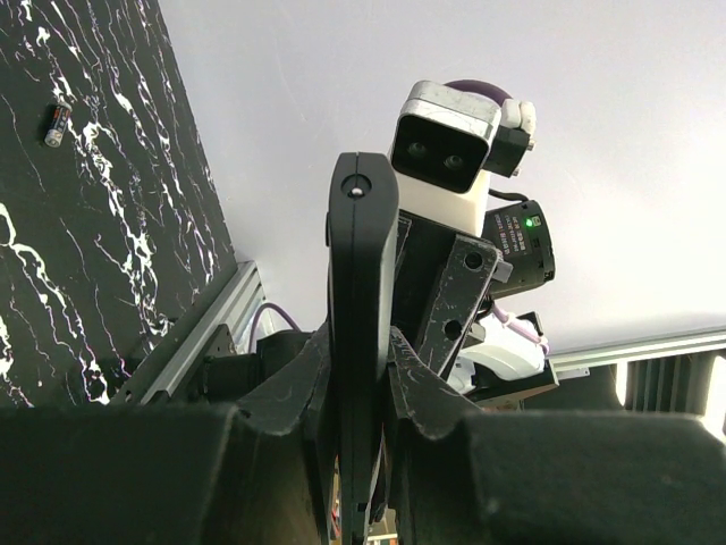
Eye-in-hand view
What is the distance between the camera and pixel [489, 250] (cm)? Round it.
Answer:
Roughly 20 cm
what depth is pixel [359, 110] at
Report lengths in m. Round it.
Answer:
Roughly 0.69 m
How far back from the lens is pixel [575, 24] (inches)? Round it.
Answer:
Roughly 25 in
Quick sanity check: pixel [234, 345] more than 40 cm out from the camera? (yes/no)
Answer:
Yes
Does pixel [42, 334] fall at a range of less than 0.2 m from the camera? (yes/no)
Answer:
No
